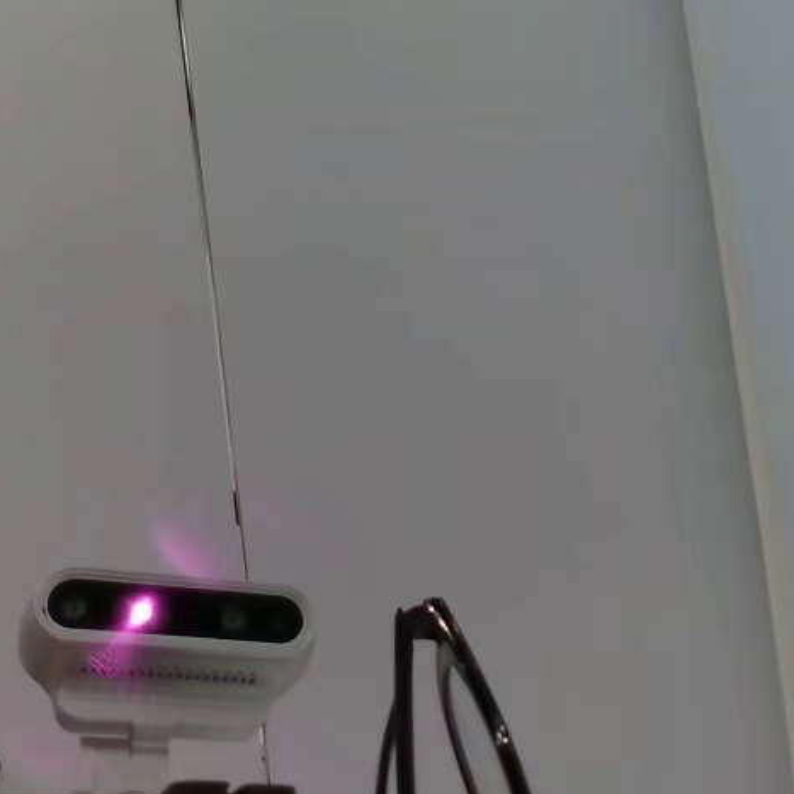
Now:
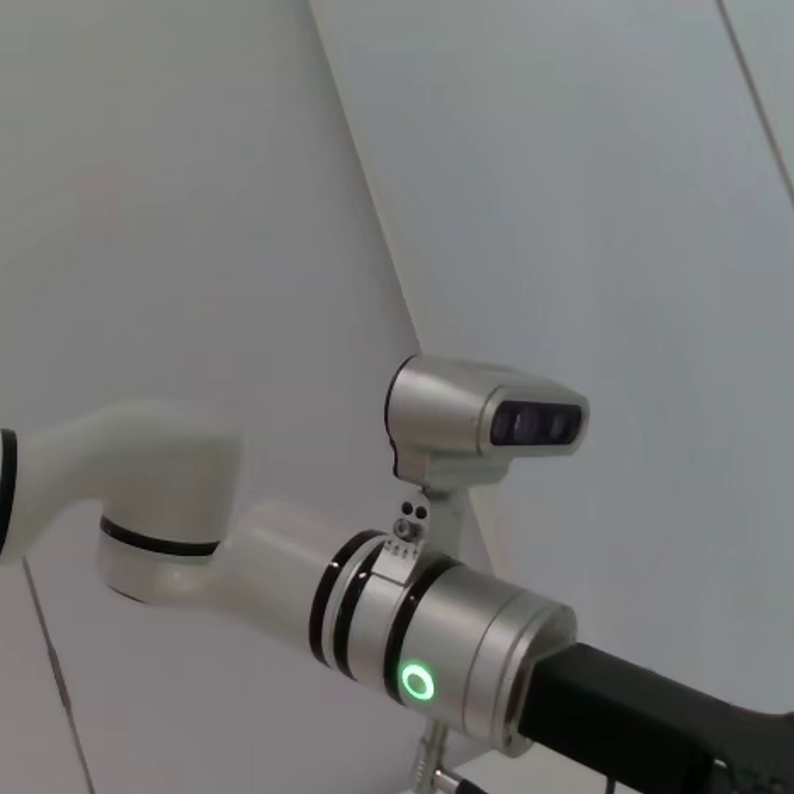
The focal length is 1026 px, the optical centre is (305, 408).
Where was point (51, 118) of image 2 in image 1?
[352, 99]
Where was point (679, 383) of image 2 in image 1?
out of view
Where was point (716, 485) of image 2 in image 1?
out of view
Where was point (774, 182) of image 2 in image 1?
out of view
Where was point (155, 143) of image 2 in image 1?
[460, 137]
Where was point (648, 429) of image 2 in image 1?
out of view
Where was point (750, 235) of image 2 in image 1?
out of view
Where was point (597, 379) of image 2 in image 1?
out of view
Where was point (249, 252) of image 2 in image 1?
[545, 272]
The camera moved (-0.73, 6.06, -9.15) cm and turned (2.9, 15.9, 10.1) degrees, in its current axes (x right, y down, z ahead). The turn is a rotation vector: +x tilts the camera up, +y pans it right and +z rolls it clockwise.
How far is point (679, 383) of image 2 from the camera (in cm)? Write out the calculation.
Match in image 1: out of view, so can't triangulate
Depth by eye ≈ 73.2 cm
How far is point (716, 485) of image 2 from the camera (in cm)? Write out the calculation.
Match in image 1: out of view, so can't triangulate
Depth by eye ≈ 72.8 cm
